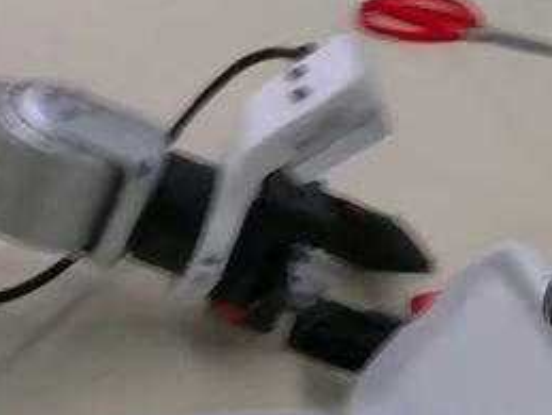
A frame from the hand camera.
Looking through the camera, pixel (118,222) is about 12 in away.
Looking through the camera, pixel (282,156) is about 12 in away.
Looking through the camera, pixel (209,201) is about 12 in away.
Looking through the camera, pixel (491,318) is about 10 in away.
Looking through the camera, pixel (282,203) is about 12 in away.
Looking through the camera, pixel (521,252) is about 10 in away.
